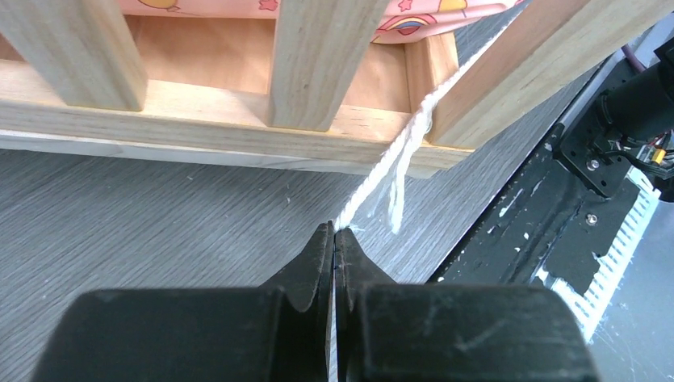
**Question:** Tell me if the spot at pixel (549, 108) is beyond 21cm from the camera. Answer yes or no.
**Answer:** yes

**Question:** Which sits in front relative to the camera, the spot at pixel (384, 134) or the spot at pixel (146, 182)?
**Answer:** spot at pixel (384, 134)

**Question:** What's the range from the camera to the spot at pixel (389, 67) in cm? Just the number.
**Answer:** 19.3

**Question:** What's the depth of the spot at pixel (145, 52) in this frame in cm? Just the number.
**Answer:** 15.7

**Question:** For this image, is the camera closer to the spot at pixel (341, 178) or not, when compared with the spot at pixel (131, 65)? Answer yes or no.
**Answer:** no

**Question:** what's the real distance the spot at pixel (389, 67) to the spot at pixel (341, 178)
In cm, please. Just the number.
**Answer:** 10.5

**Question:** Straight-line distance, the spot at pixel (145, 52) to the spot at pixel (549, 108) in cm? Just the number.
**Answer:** 36.9

